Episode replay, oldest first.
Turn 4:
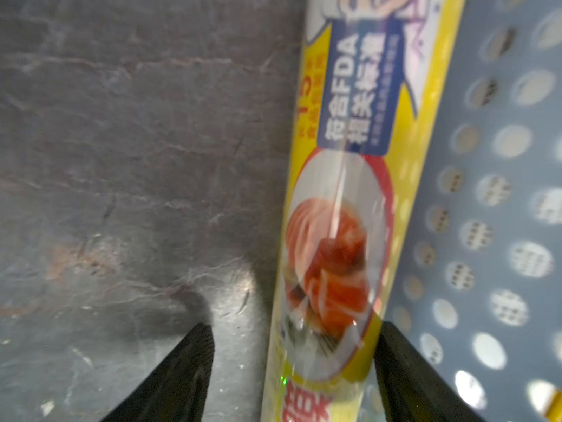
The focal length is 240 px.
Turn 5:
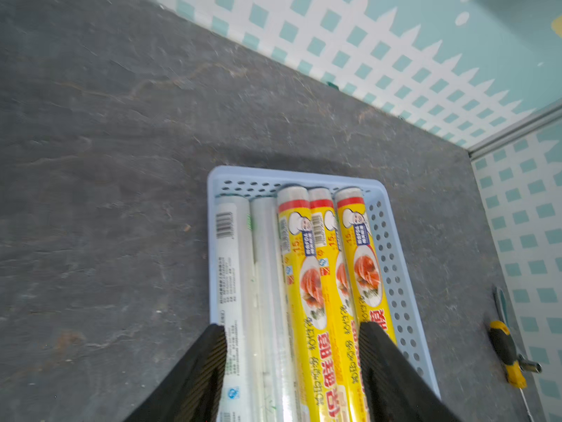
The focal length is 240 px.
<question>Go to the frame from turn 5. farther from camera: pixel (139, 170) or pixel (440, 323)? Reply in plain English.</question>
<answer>Measured from the camera, the farther of pixel (139, 170) and pixel (440, 323) is pixel (440, 323).</answer>
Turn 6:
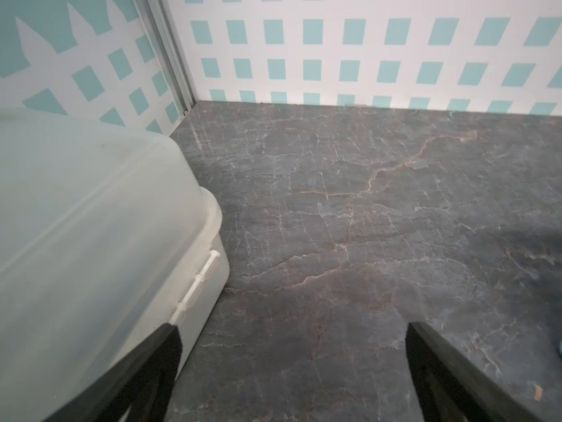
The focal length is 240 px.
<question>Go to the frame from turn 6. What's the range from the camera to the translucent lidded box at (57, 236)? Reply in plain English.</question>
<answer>The translucent lidded box at (57, 236) lies at roughly 85 mm from the camera.</answer>
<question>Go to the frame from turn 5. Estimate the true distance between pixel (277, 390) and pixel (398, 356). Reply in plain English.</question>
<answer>A straight line from pixel (277, 390) to pixel (398, 356) would be 217 mm long.</answer>
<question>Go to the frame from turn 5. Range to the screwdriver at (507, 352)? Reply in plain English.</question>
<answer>Looking through the camera, the screwdriver at (507, 352) is about 435 mm away.</answer>
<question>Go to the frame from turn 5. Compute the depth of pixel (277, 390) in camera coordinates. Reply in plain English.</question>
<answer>The z-distance from the camera to pixel (277, 390) is 245 mm.</answer>
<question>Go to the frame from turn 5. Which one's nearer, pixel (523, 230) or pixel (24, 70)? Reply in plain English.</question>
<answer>Of pixel (523, 230) and pixel (24, 70), the shallower in depth is pixel (24, 70).</answer>
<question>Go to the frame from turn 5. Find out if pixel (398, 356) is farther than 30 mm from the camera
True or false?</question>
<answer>true</answer>
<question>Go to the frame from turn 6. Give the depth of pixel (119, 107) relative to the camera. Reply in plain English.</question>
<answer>The image puts pixel (119, 107) at a depth of 346 mm.</answer>
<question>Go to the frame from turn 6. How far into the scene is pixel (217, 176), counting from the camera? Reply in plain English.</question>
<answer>Pixel (217, 176) appears at a camera distance of 294 mm.</answer>
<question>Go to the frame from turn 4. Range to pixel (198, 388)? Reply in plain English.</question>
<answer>The estimated depth of pixel (198, 388) from the camera is 87 mm.</answer>
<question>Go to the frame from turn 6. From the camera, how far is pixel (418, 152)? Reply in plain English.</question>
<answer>Along the camera's viewing axis, pixel (418, 152) is 293 mm out.</answer>
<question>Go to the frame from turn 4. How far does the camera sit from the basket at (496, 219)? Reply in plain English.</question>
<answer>The depth of the basket at (496, 219) is 70 mm.</answer>
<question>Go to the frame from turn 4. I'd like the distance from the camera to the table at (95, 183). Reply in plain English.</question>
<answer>The z-distance from the camera to the table at (95, 183) is 76 mm.</answer>
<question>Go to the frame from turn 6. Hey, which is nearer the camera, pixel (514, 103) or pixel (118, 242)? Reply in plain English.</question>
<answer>From the camera's viewpoint, the closer of pixel (514, 103) and pixel (118, 242) is pixel (118, 242).</answer>
